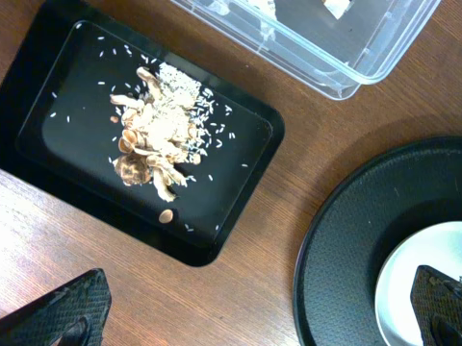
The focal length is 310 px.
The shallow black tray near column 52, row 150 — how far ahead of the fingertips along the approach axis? 10.2 inches
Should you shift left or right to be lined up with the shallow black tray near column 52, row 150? left
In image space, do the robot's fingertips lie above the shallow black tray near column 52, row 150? no
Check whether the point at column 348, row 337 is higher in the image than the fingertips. no
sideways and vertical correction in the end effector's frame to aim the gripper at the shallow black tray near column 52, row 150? left 9.5 inches, down 2.3 inches
